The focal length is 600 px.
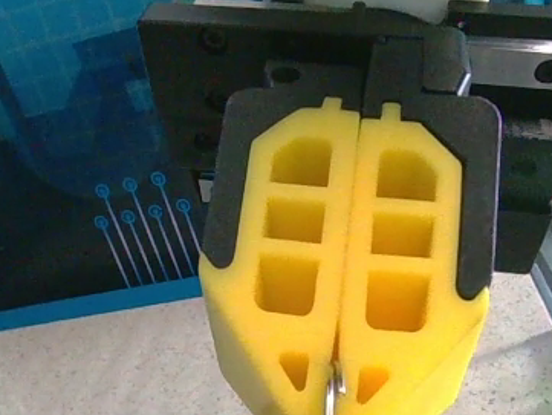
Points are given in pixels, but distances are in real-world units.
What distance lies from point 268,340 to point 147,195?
650 millimetres

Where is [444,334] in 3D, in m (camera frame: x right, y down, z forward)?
(0.028, 0.021, 0.096)

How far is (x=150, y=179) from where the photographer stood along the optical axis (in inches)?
28.33

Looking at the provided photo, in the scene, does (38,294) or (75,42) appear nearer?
(75,42)

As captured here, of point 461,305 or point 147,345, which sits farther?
point 147,345

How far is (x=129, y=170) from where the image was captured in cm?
71.9

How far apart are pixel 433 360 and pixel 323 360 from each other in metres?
0.018

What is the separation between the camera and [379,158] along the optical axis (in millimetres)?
110

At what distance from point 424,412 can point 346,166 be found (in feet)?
0.153

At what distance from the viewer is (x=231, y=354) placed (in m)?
0.103

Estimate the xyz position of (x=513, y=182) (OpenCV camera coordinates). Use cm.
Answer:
(6.0, -0.6, 14.8)

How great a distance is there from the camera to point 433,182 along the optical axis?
109mm

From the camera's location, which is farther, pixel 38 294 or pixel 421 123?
pixel 38 294

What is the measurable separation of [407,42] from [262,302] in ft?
0.197

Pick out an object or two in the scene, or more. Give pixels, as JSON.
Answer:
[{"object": "keyring", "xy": [334, 389]}]

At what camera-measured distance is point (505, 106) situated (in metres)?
0.145

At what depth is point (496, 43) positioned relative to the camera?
134 millimetres

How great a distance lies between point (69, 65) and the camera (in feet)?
2.213
